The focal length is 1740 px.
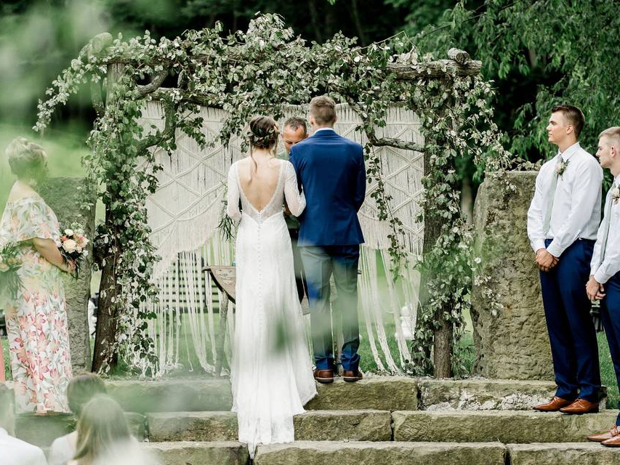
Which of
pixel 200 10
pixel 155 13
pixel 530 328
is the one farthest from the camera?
pixel 530 328

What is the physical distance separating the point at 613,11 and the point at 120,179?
24.4 feet

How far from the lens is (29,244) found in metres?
9.01

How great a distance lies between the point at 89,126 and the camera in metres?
2.35

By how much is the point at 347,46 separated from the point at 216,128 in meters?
1.07

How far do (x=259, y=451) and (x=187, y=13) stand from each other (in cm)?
673

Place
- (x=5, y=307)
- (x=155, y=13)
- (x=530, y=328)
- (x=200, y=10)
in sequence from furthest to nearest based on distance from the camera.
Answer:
(x=530, y=328), (x=5, y=307), (x=200, y=10), (x=155, y=13)

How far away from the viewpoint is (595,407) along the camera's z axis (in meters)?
9.60

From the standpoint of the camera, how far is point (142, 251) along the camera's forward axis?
36.8 feet

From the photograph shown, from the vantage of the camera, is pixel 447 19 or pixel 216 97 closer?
pixel 216 97

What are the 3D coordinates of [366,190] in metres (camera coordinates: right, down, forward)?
(0.40, -0.29, 12.26)

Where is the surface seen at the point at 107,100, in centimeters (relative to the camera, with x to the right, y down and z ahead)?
(-129, -84, 1111)

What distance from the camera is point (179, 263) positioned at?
11972mm

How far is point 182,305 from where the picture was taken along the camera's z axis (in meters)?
12.1

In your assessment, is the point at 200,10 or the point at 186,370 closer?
the point at 200,10

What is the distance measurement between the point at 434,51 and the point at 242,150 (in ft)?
22.8

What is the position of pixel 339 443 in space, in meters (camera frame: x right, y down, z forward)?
(0.15, 1.09, 8.96)

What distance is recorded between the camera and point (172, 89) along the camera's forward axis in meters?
11.3

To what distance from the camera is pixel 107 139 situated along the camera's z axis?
1093 centimetres

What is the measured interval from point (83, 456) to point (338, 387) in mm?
5228

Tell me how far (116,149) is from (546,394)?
308 cm

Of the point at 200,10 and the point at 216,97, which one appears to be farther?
the point at 216,97

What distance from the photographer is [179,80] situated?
37.0ft
